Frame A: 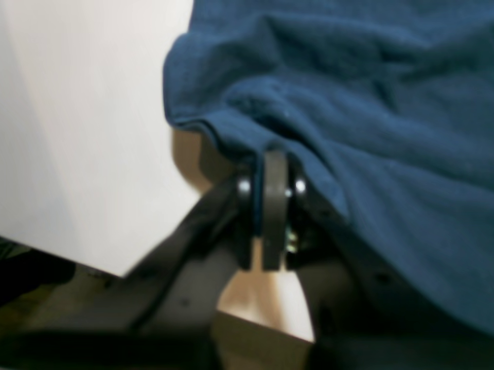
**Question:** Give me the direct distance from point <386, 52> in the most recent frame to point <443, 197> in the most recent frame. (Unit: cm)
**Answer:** 8.4 centimetres

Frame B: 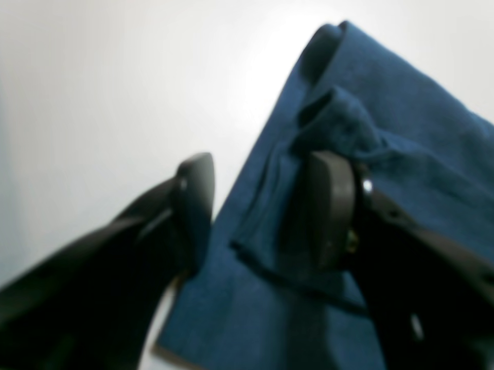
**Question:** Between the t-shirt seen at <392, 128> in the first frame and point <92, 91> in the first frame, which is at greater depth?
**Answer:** Point <92, 91> in the first frame

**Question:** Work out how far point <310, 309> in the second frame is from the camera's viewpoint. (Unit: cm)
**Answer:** 11.0 centimetres

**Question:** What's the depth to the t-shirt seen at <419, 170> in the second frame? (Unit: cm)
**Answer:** 12.5 centimetres

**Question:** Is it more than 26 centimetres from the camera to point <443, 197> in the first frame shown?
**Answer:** No

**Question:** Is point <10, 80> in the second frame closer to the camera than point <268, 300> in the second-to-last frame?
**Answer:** Yes

